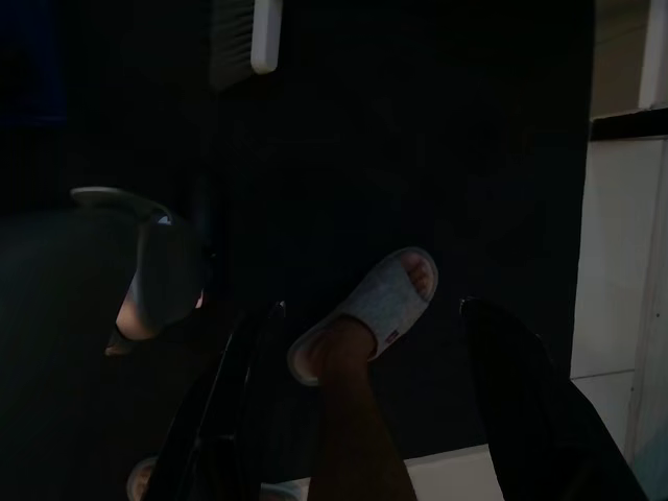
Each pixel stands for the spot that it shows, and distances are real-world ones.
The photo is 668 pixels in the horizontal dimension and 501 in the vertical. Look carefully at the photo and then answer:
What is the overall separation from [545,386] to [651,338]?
1225 mm

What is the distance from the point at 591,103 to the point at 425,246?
0.385 m

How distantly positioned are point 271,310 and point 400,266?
25.25 inches

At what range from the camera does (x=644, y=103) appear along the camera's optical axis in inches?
26.16

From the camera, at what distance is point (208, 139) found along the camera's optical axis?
25.10 inches

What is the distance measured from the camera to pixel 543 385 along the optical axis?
0.075 metres

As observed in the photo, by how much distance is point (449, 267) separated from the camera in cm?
75.2

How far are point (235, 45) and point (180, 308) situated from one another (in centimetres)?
43.9

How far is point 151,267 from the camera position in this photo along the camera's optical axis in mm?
264

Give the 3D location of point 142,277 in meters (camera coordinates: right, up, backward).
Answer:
(-0.109, -0.017, -0.247)

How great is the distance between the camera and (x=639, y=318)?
101.3cm

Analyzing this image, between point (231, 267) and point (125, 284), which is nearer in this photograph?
point (125, 284)

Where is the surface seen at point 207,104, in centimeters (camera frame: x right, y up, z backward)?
(-18.2, 20.9, -62.8)

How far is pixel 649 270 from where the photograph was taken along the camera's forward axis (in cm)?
99.0

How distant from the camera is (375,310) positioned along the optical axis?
699mm

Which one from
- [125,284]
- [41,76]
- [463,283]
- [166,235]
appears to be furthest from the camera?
[463,283]

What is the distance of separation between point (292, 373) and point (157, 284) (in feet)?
1.581

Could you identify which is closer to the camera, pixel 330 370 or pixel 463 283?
pixel 330 370

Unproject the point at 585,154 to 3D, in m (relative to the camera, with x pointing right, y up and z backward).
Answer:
(0.479, 0.175, -0.807)

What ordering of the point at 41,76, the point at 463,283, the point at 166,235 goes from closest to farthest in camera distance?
the point at 166,235, the point at 41,76, the point at 463,283

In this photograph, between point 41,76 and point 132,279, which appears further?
point 41,76

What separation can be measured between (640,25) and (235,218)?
0.685 metres

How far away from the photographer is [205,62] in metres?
0.617
